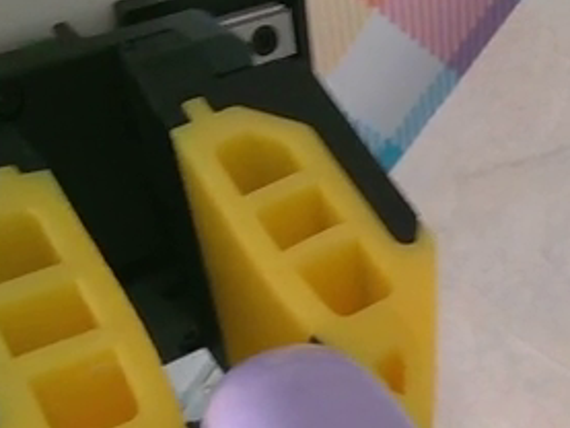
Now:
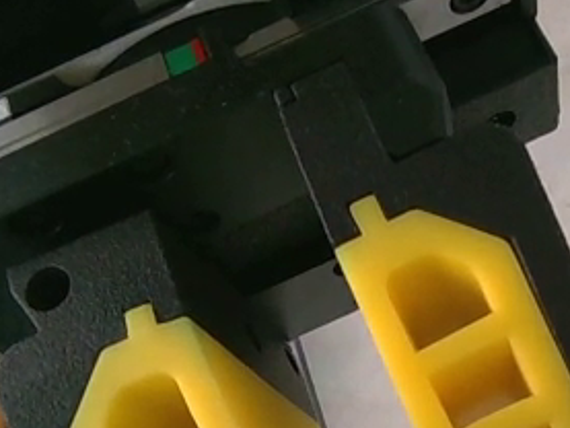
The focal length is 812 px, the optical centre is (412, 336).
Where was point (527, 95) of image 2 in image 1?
moved
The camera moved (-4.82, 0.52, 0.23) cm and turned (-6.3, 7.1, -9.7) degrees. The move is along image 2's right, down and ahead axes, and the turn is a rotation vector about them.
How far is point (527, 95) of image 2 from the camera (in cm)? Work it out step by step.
Same point in image 1: it moved, so can't triangulate
Estimated depth ≈ 12.7 cm
